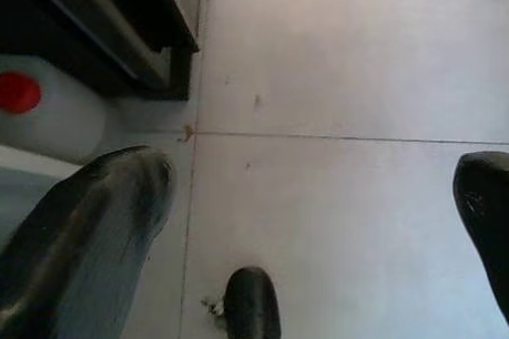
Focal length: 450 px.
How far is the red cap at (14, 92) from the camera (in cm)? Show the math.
Actual span ~ 4.4 cm
Endpoints: (9, 113), (19, 72)
Apparent span = sqrt((19 - 9)**2 + (113 - 72)**2) = 42 px
Depth = focal length * actual span / apparent span = 450 * 4.4 / 42 = 47.1 cm
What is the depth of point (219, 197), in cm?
67.9
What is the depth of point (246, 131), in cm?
69.7
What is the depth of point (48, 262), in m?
0.058
